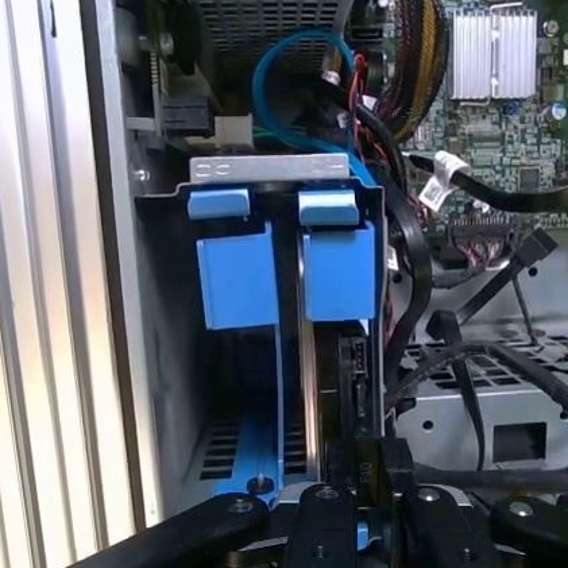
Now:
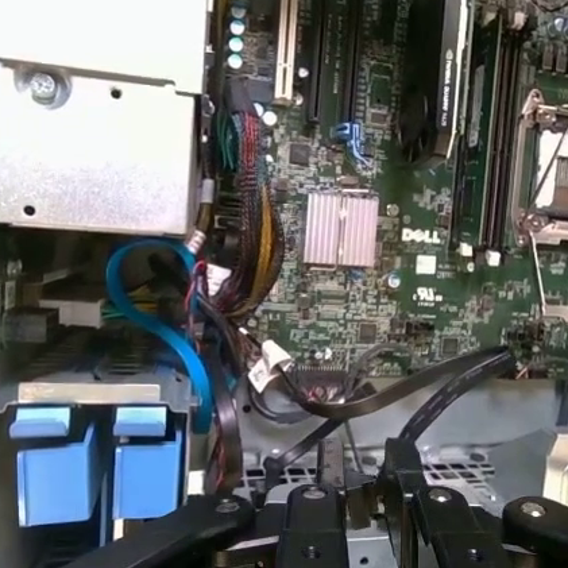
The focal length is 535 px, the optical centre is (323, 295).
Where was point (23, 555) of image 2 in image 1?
[192, 408]
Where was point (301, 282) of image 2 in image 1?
[449, 124]
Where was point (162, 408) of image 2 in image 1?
[350, 189]
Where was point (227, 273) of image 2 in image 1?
[375, 100]
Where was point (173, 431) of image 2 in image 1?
[364, 218]
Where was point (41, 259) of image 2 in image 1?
[189, 50]
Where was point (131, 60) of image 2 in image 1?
out of view
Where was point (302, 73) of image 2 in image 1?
out of view
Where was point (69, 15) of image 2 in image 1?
out of view
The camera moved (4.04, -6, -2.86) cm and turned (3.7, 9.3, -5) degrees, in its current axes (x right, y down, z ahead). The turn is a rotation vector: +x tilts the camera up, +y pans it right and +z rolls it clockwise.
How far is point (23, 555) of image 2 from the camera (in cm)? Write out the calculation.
Match in image 1: (192, 408)
Lens distortion: small
Corrected for the turn = (192, 408) rotated by (-3.7, -9.3, 5) degrees = (80, 436)
Shift in y = 436 - 555 = -119 px
Pixels from centre = 436 - 295 = 141 px
Depth = (focal length · move down - pixels from centre · move ahead) / shift = (535 · (-6) - 141 · (-2.86)) / (-119) = (-3210 - (-403.26)) / (-119) = -2806.74 / (-119) = 23.6 cm
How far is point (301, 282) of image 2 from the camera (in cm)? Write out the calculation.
Match in image 1: (449, 124)
Lens distortion: small
Corrected for the turn = (449, 124) rotated by (-3.7, -9.3, 5) degrees = (371, 173)
Shift in y = 173 - 282 = -109 px
Pixels from centre = 173 - 295 = -122 px
Depth = (focal length · move down - pixels from centre · move ahead) / shift = (535 · (-6) - (-122) · (-2.86)) / (-109) = (-3210 - 348.92) / (-109) = -3558.92 / (-109) = 32.7 cm
